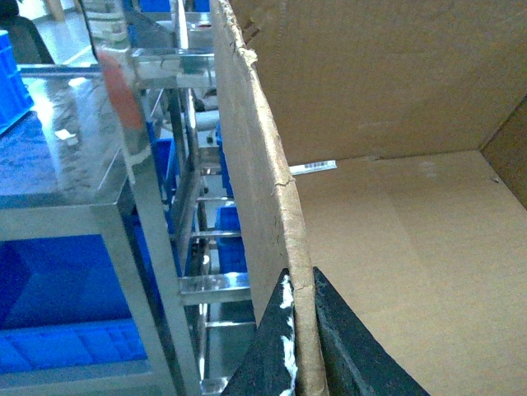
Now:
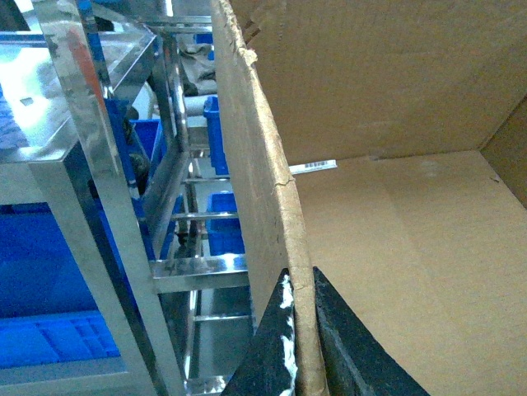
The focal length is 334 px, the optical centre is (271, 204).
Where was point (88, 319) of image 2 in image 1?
[120, 327]
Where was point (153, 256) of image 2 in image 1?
[180, 273]
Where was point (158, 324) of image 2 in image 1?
[182, 331]
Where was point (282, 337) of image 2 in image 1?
on the gripper
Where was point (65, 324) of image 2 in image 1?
[100, 331]
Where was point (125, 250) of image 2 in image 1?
[159, 270]
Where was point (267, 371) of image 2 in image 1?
on the gripper
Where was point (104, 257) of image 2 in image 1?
[141, 276]
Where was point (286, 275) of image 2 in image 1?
on the gripper
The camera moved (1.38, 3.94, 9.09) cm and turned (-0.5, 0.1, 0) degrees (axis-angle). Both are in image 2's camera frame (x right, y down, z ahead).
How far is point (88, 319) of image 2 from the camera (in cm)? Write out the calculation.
In image 1: (120, 327)
Lens distortion: small
Corrected for the turn = (120, 327) rotated by (0.5, -0.1, 0) degrees = (120, 324)
Disparity in x = 120 − 88 = 32 px
Pixels from centre = 120 − 271 = -151 px
Depth = (focal length × move right − pixels from centre × move ahead) / disparity = (334 × 1.38 − (-151) × 9.09) / 32 = (460.92 − (-1372.59)) / 32 = 1833.51 / 32 = 57.3 cm
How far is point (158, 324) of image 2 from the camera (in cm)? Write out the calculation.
In image 1: (182, 331)
Lens distortion: small
Corrected for the turn = (182, 331) rotated by (0.5, -0.1, 0) degrees = (182, 328)
Disparity in x = 182 − 158 = 24 px
Pixels from centre = 182 − 271 = -89 px
Depth = (focal length × move right − pixels from centre × move ahead) / disparity = (334 × 1.38 − (-89) × 9.09) / 24 = (460.92 − (-809.01)) / 24 = 1269.93 / 24 = 52.9 cm
